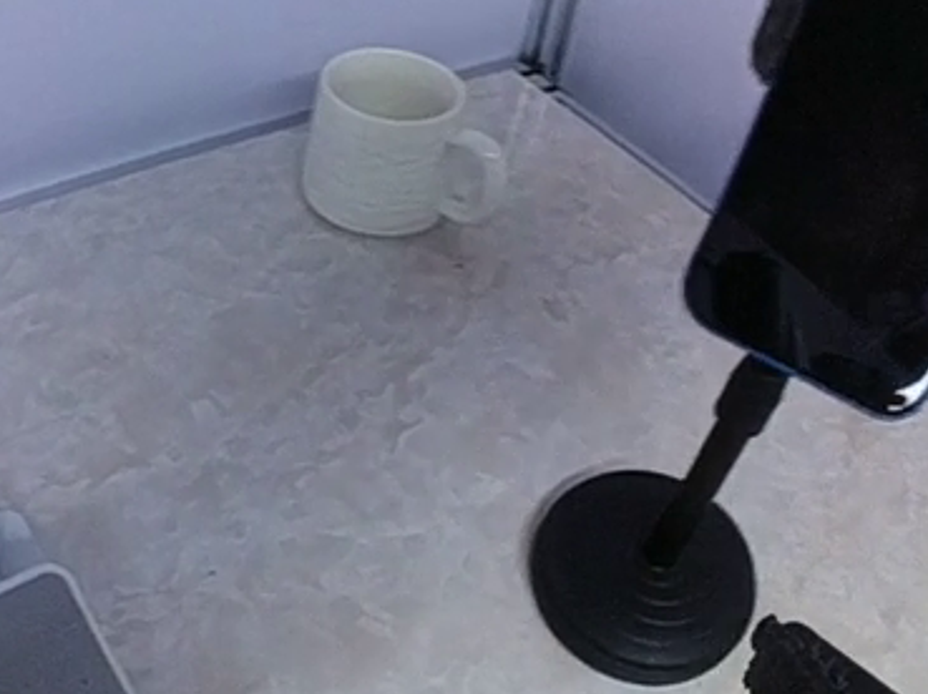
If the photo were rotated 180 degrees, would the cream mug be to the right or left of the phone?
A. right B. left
A
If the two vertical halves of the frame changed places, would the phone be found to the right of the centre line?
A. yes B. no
B
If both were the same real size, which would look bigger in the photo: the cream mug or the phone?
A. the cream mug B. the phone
B
